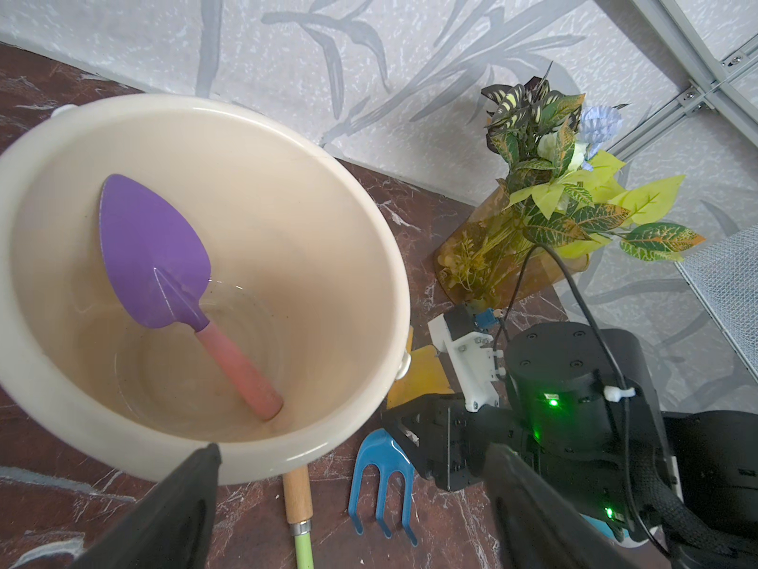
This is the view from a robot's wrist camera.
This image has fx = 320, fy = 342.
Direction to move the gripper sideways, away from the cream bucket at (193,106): right.
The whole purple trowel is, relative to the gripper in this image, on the left.
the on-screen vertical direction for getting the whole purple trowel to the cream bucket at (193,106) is up
